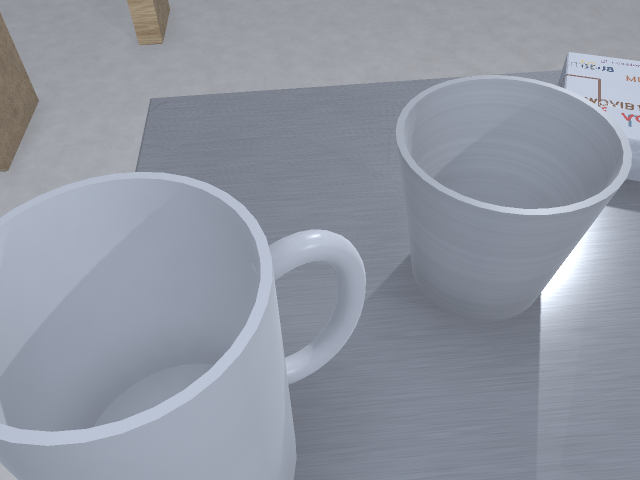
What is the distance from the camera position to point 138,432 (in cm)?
12.2

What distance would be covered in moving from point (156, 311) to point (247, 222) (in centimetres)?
8.1

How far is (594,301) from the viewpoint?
0.273 meters

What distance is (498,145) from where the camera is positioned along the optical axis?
0.908 ft

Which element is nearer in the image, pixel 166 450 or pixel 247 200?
pixel 166 450

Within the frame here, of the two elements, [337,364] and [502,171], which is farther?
[502,171]

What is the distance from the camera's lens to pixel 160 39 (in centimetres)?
210.8

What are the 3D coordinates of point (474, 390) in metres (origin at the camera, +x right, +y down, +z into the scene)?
(0.064, 0.063, 0.244)

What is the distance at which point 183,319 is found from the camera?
228mm

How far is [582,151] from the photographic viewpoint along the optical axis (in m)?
0.249

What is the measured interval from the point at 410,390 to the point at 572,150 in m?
0.125

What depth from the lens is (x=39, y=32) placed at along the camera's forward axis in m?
2.210

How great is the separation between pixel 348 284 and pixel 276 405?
4.9 cm

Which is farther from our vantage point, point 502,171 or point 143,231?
point 502,171

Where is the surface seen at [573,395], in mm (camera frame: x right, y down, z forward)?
(104, 64, 241)

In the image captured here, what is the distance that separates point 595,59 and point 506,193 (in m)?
0.146

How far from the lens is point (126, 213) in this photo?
185 millimetres
